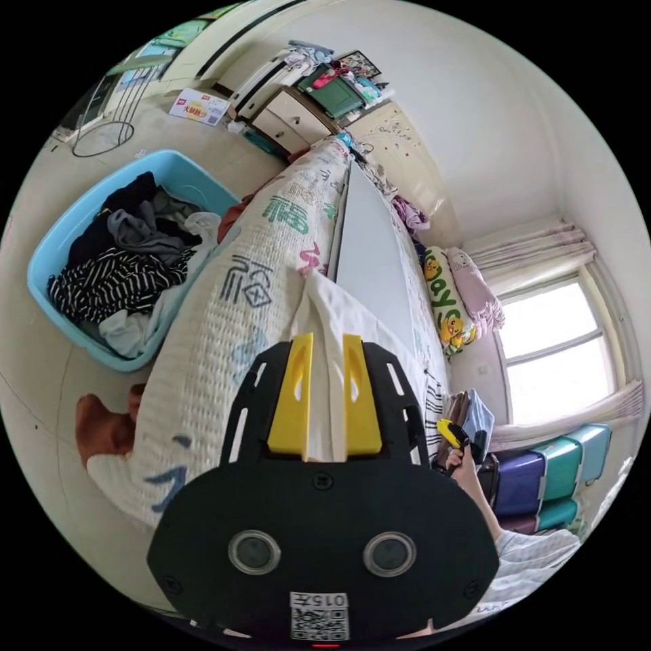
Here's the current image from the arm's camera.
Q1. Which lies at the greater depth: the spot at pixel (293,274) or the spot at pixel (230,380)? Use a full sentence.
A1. Out of the spot at pixel (293,274) and the spot at pixel (230,380), the one further from the camera is the spot at pixel (293,274).

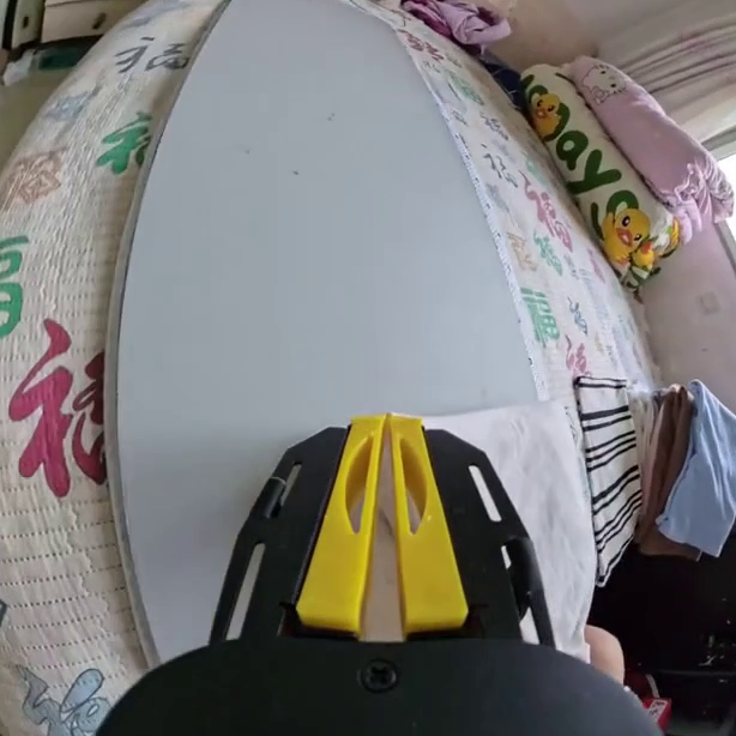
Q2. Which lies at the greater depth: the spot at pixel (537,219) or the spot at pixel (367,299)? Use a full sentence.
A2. Out of the spot at pixel (537,219) and the spot at pixel (367,299), the one further from the camera is the spot at pixel (537,219).

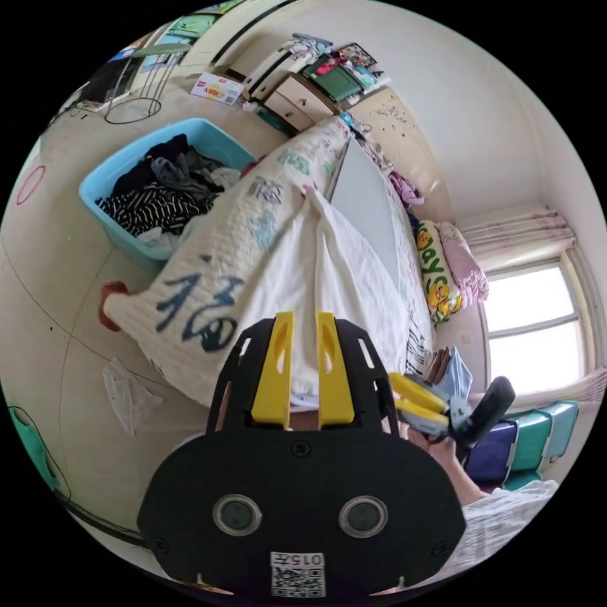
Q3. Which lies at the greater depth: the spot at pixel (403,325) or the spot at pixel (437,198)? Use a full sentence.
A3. Out of the spot at pixel (403,325) and the spot at pixel (437,198), the one further from the camera is the spot at pixel (437,198).

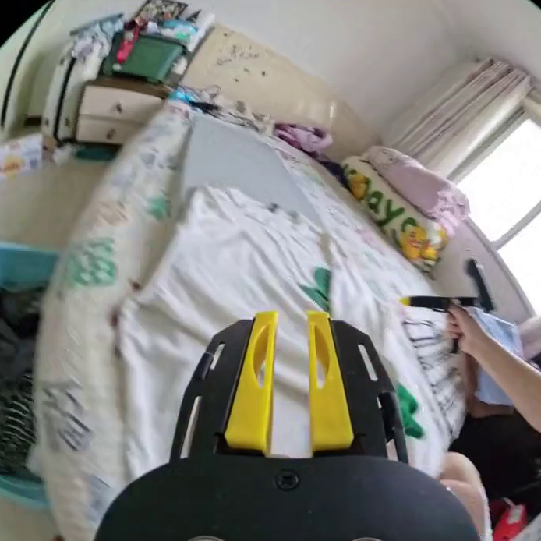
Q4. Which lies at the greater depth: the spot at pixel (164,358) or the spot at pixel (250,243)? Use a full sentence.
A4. Out of the spot at pixel (164,358) and the spot at pixel (250,243), the one further from the camera is the spot at pixel (250,243).

